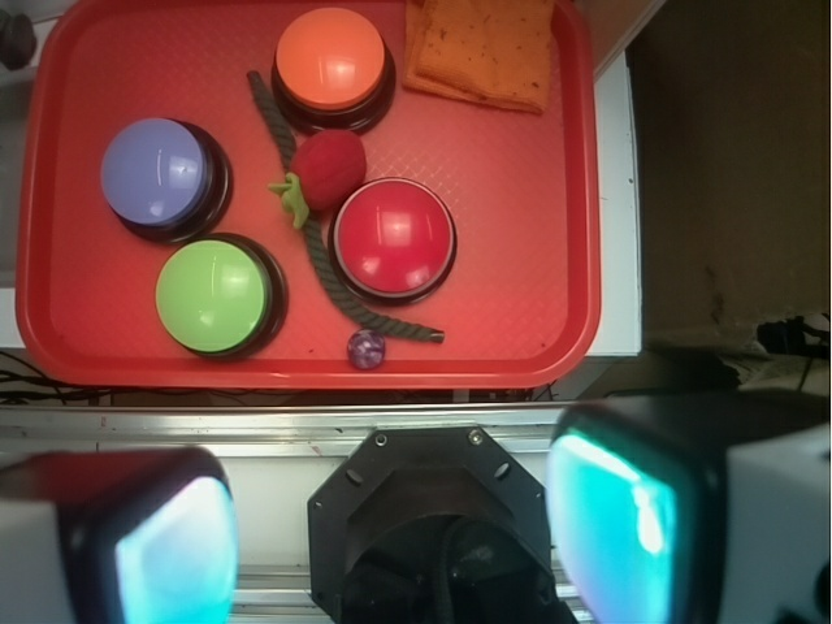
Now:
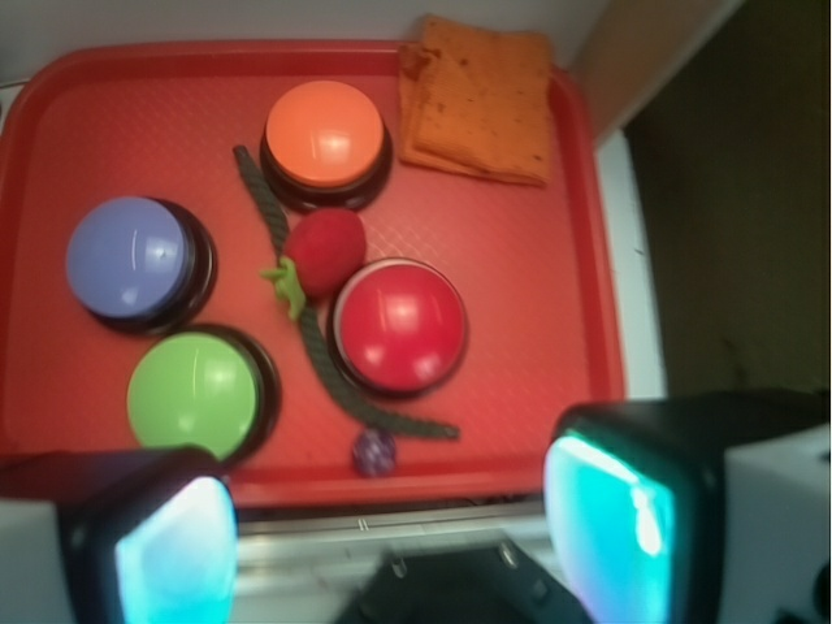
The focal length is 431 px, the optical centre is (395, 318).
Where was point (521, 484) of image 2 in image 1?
[497, 385]
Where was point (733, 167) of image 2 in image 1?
[726, 99]
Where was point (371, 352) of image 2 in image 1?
[367, 262]
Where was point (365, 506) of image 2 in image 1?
[359, 396]
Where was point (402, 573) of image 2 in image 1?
[382, 443]
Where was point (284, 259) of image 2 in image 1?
[289, 174]
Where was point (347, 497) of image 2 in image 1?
[343, 386]
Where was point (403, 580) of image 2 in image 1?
[383, 449]
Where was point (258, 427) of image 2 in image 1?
[266, 325]
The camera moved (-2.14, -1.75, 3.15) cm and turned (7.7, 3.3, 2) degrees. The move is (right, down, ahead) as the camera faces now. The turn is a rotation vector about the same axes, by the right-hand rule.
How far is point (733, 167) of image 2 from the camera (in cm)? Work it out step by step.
Match in image 1: (726, 99)
Lens distortion: too large to triangulate
Depth: about 26.7 cm
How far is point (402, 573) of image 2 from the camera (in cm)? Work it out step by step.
Match in image 1: (382, 443)
Lens distortion: small
Without the rotation = (382, 443) rotated by (-7.7, -3.3, -2) degrees = (361, 510)
Shift in y = 510 - 573 = -63 px
Pixels from centre = 510 - 318 = 192 px
Depth = (focal length * move down - pixels from centre * move ahead) / shift = (431 * (-1.75) - 192 * 3.15) / (-63) = (-754.25 - 604.8) / (-63) = -1359.05 / (-63) = 21.6 cm
